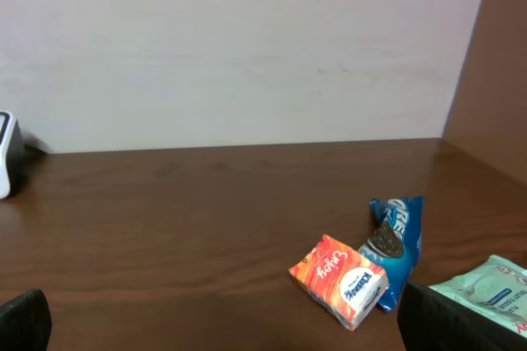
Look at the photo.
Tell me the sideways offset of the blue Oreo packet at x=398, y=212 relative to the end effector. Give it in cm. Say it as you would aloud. Twenty centimetres to the right
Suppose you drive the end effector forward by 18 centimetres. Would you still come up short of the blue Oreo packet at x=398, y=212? Yep
